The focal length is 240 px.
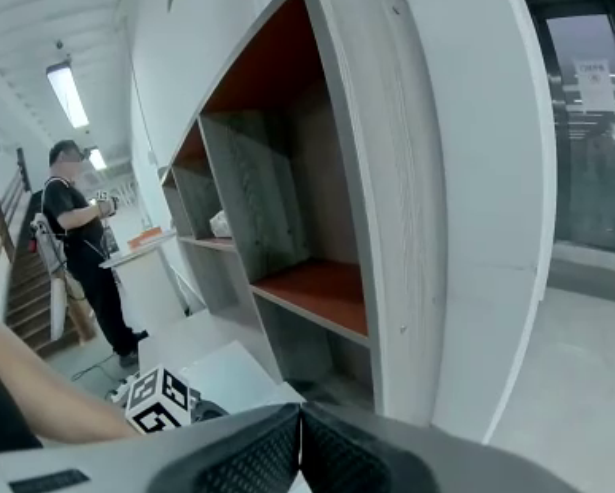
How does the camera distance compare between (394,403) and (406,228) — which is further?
(394,403)

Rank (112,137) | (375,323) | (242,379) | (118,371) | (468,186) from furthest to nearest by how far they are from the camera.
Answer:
(112,137)
(118,371)
(242,379)
(468,186)
(375,323)

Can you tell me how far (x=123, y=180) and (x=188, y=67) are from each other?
4069 millimetres

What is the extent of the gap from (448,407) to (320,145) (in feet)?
1.419

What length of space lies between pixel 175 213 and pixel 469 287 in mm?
911

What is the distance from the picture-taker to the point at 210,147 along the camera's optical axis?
1.071 ft

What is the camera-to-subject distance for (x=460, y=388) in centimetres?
26.2

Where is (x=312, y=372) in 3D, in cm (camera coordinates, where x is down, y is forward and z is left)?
(27.6, 48.0, -1.2)

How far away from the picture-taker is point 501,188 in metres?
0.181

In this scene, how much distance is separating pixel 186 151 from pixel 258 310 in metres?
0.375

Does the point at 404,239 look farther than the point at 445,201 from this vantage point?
No

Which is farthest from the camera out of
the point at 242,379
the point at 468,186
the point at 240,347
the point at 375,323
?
the point at 240,347

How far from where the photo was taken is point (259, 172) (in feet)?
1.233

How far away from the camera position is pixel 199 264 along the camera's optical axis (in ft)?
2.941

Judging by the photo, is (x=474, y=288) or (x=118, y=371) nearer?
(x=474, y=288)

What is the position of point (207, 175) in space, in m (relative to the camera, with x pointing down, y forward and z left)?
(-0.193, 0.610, 0.264)

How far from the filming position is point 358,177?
0.147m

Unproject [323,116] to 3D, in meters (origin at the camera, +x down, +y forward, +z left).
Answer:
(-0.178, 0.316, -0.022)

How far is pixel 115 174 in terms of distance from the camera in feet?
11.120

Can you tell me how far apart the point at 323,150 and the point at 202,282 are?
0.774 meters

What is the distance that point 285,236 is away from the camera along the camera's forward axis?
413 millimetres

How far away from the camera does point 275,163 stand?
390 mm

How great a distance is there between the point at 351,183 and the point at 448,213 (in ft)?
0.453
